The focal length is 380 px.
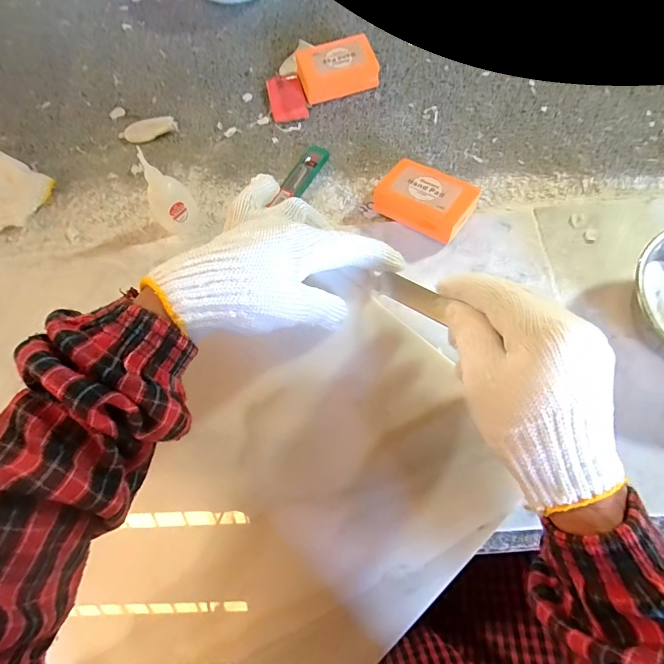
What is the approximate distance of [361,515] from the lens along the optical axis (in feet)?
1.009

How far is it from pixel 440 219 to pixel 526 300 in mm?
196

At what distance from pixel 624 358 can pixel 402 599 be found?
290mm

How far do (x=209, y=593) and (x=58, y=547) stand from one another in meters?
0.176

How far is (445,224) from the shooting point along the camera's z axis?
0.382 meters

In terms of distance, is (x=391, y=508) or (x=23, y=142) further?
(x=23, y=142)

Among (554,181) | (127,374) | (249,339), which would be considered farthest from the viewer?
(554,181)

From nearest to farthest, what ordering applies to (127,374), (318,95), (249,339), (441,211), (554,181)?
(127,374), (249,339), (441,211), (554,181), (318,95)

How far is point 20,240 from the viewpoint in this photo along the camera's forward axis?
1.442 feet

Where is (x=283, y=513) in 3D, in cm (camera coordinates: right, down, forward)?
(-3.9, 14.6, 30.9)

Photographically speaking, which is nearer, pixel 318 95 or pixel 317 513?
pixel 317 513

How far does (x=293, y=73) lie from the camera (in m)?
0.496

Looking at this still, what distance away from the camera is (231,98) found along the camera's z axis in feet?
1.642

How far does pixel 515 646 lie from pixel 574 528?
29.4cm

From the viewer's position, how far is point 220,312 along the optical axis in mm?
212

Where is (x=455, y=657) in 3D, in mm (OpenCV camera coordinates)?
(118, 310, 368)

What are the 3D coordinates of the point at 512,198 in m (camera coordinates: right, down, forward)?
(0.201, -0.148, 0.427)

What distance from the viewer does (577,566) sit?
192 millimetres

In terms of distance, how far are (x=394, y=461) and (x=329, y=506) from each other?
6.3 cm

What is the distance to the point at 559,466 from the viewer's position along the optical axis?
0.189m

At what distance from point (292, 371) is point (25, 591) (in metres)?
0.186

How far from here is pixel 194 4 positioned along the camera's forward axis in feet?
1.837

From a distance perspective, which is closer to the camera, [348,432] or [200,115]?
[348,432]
